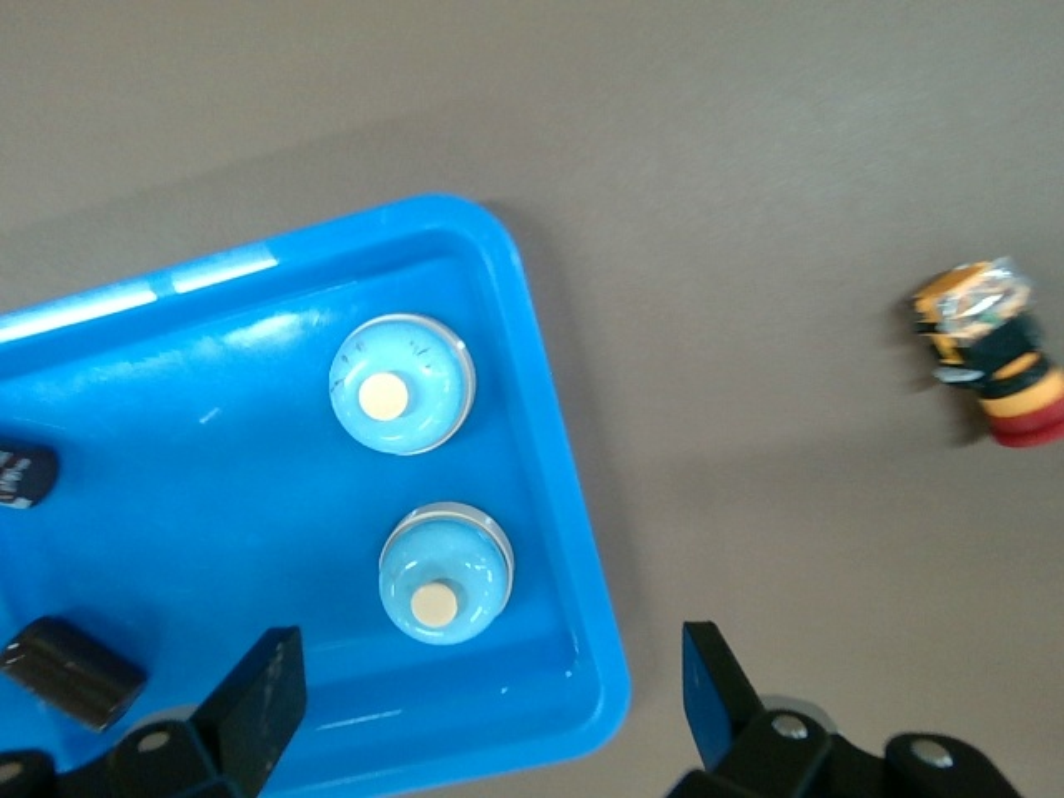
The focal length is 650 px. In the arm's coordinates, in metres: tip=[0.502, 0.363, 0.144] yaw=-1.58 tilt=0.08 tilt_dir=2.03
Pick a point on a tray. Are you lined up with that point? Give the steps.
Tray: pixel (216, 511)
Spot straight below the gripper: (529, 490)
Gap right in the image ~ -0.157 m
Gap up in the image ~ -0.016 m
Image right, in the arm's axes = (cos(yaw), sin(yaw)) = (cos(-1.58), sin(-1.58)) = (-0.009, -1.000)
Image up, in the arm's axes = (-sin(yaw), cos(yaw)) = (1.000, -0.009)
Move = gap right * image right + gap up * image up = -0.157 * (-0.009, -1.000) + (-0.016) * (1.000, -0.009) = (-0.015, 0.157) m
Goal = tip + move = (0.502, 0.363) + (-0.015, 0.157) = (0.487, 0.520) m
Length of the move = sqrt((-0.015)**2 + 0.157**2) = 0.158 m
Lined up (within 0.02 m)? 0.158 >= 0.02, so no
